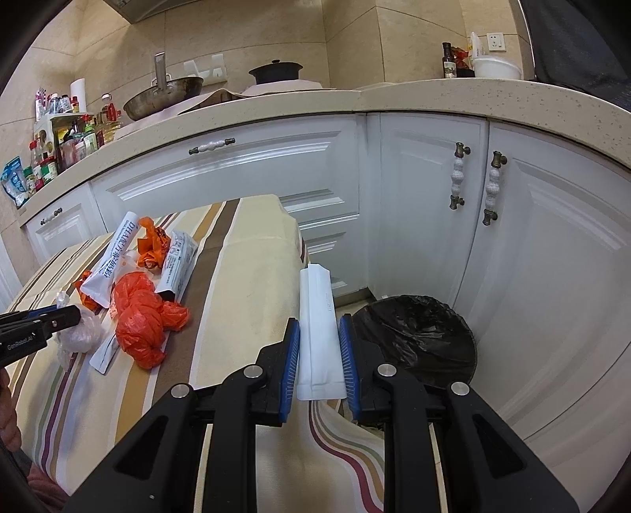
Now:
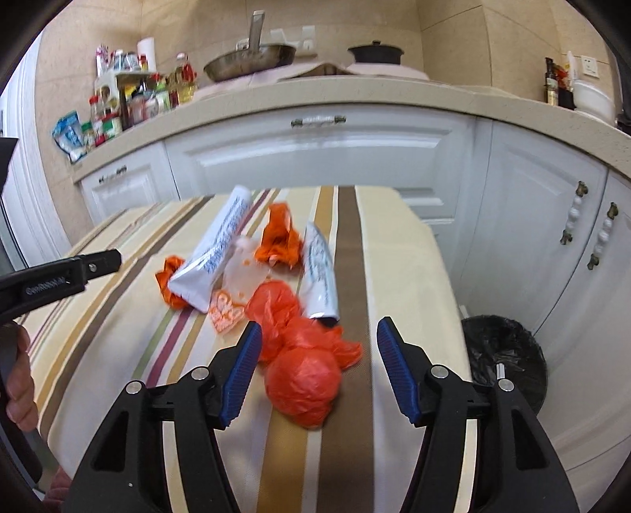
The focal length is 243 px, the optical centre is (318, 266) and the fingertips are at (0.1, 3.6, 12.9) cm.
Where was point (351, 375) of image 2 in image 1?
[184, 334]
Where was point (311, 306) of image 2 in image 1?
[158, 286]
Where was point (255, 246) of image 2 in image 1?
[138, 255]
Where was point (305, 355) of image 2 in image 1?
[134, 309]
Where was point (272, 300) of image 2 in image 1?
[130, 285]
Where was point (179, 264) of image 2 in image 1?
[89, 275]
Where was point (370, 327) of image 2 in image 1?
[206, 300]
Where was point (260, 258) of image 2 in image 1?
[140, 263]
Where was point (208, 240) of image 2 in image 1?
[106, 255]
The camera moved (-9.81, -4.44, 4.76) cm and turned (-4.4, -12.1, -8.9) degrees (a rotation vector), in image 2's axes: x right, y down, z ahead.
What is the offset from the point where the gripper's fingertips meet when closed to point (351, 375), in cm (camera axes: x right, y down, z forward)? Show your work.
Match in image 1: (184, 334)
Lens distortion: too large to triangulate
Depth ≈ 14.6 cm
Right of the camera ≈ 2.2 cm
Down from the camera ≈ 7.1 cm
Offset = (right, down, depth) - fingertips = (2.2, 7.1, 14.6) - (0.1, 3.6, 12.9) = (2.1, 3.5, 1.7) cm
Is that point where the fingertips would close? no
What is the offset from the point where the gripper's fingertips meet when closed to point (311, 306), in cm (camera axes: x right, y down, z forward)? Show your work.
Match in image 1: (158, 286)
Lens distortion: too large to triangulate
Depth ≈ 16.4 cm
Right of the camera = (x - centre x) × depth / focal length = (311 - 318) × 16.4 / 243 = -0.5 cm
Down from the camera = (y - centre y) × depth / focal length = (306 - 266) × 16.4 / 243 = 2.7 cm
Offset = (right, down, depth) - fingertips = (-0.5, 2.7, 16.4) - (0.1, 3.6, 12.9) = (-0.6, -0.9, 3.5) cm
Is that point where the fingertips would close? no
